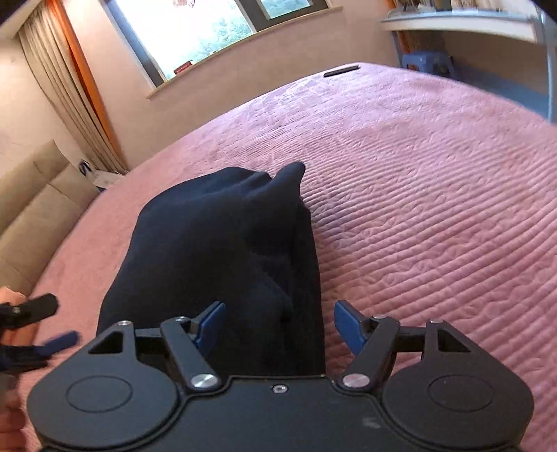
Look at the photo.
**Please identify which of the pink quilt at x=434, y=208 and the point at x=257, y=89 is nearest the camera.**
It's the pink quilt at x=434, y=208.

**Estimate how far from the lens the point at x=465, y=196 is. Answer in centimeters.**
It's roughly 22.1cm from the lens.

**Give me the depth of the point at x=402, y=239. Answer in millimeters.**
Around 225mm.

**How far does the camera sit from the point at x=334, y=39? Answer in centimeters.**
Approximately 145.9cm.

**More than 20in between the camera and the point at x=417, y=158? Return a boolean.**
False

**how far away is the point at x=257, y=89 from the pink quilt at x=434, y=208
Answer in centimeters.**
Around 186.3cm, point to point.

